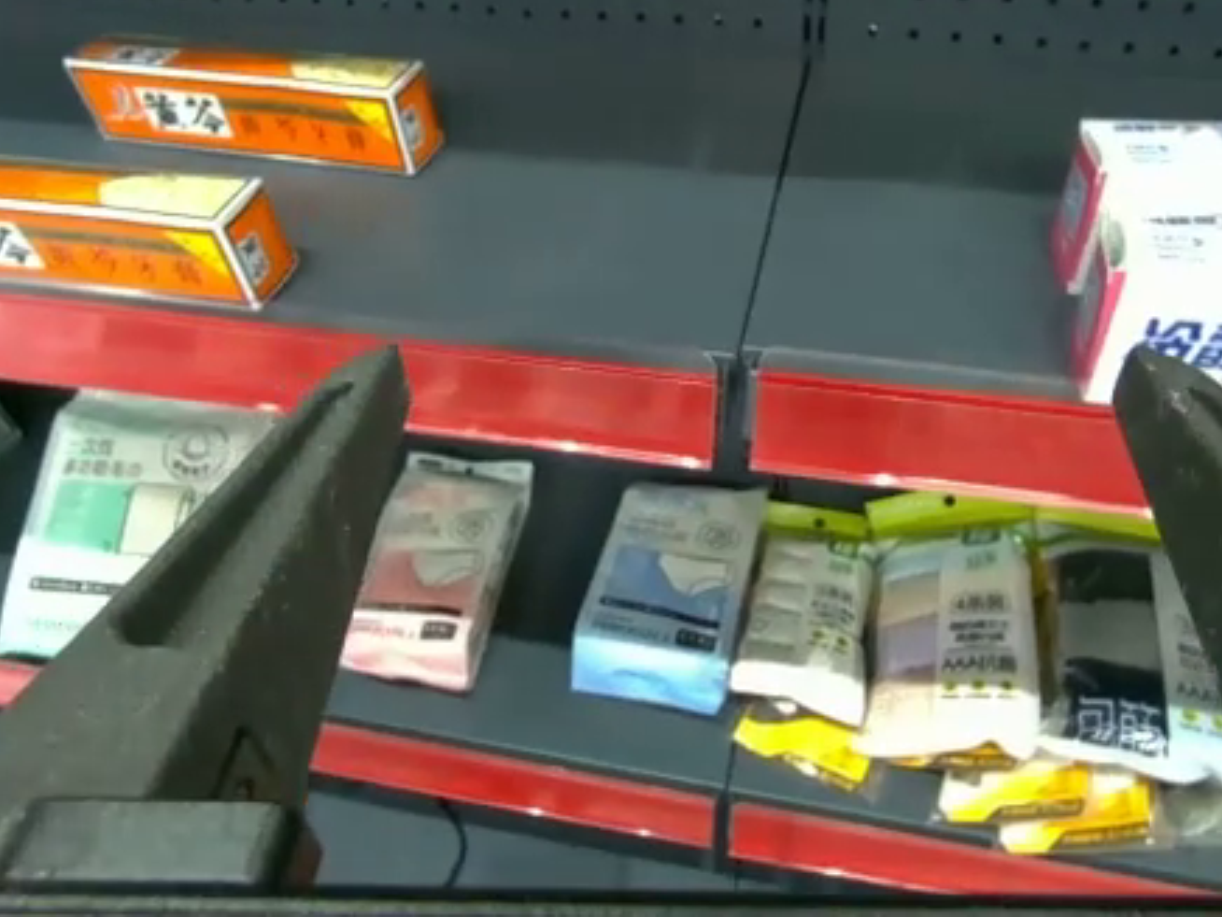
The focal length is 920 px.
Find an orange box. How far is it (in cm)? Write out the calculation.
Location: (26, 220)
Endpoints: (56, 283), (66, 166)
Size in pixels = sqrt((66 - 56)^2 + (283 - 166)^2) = 117 px
Real size: about 5.2 cm
Distance from the camera = focal length * real size / size in pixels = 920 * 5.2 / 117 = 40.9 cm
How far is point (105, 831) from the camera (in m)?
0.063
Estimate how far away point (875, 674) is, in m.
0.683
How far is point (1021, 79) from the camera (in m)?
0.530
